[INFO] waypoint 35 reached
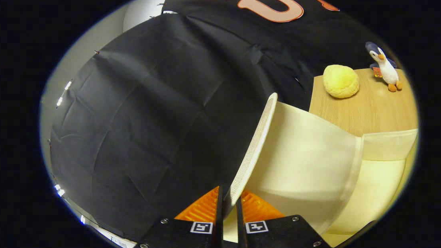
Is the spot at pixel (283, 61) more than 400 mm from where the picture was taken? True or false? True
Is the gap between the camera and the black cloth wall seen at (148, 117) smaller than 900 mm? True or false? True
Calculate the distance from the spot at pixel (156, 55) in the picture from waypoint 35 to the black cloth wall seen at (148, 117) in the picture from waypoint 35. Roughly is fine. They're about 407 mm apart.
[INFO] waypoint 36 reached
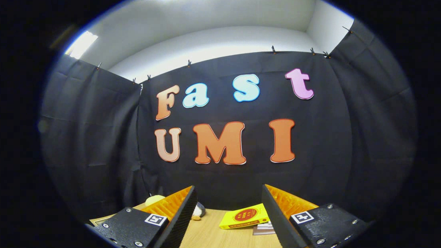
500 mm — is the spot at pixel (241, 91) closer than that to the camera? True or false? False
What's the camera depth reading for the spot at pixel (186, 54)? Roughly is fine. Roughly 1265 mm.
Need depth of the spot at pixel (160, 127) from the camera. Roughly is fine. The camera is 1060 mm from the spot at pixel (160, 127).
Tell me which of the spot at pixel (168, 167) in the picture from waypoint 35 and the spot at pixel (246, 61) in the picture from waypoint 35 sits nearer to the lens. Closer: the spot at pixel (168, 167) in the picture from waypoint 35
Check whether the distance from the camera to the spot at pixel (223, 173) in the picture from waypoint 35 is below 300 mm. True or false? False
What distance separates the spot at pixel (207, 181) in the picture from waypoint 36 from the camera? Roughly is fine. 818 mm, roughly.
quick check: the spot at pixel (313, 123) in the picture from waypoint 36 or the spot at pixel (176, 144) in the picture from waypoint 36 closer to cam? Closer: the spot at pixel (313, 123) in the picture from waypoint 36
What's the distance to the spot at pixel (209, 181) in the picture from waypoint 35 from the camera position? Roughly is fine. 639 mm or so.
